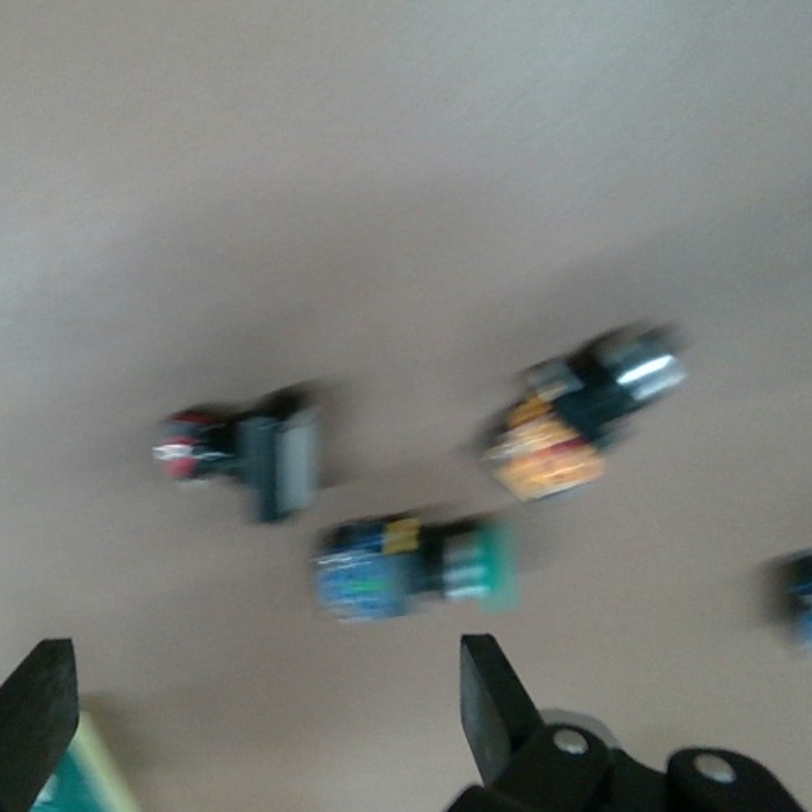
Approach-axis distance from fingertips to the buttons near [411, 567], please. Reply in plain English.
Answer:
0.11 m along the approach axis.
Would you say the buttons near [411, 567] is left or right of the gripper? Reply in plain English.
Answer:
Right, judging by the image.
